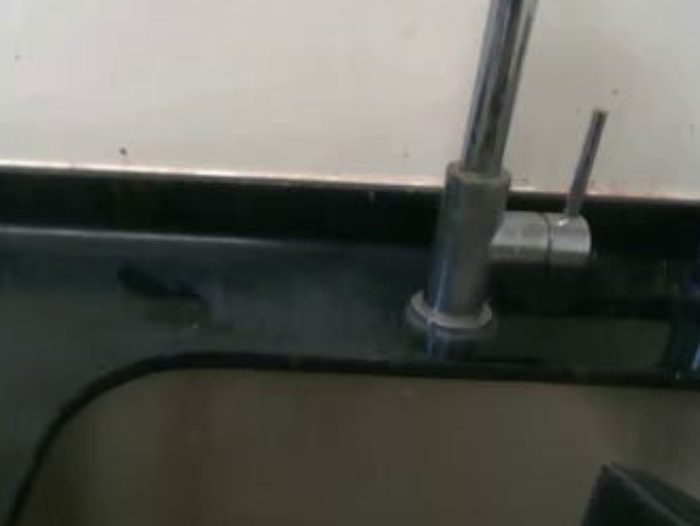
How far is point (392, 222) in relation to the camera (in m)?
0.518

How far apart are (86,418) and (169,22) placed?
265mm

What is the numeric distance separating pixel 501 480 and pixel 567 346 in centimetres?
9.1

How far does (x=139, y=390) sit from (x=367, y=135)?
0.245 meters

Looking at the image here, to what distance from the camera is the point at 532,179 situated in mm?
540

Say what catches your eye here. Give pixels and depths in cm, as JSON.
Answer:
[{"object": "chrome faucet", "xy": [496, 105], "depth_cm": 39.2}]

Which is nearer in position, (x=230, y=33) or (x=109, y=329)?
(x=109, y=329)

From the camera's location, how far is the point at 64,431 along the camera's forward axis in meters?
0.322

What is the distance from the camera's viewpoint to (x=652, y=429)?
440 millimetres

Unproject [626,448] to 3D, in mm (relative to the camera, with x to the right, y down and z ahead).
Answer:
(161, 109, 443)

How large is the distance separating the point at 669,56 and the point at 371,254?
24.5cm

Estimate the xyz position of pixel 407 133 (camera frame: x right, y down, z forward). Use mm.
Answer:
(39, -93, 506)

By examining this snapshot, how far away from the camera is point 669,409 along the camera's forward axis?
43.6cm

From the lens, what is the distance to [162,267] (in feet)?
1.527

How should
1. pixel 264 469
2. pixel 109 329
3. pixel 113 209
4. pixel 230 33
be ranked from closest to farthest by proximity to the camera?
pixel 109 329
pixel 264 469
pixel 230 33
pixel 113 209

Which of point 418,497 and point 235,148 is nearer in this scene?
point 418,497

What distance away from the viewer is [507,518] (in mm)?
459

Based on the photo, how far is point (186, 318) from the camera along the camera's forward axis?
416 millimetres
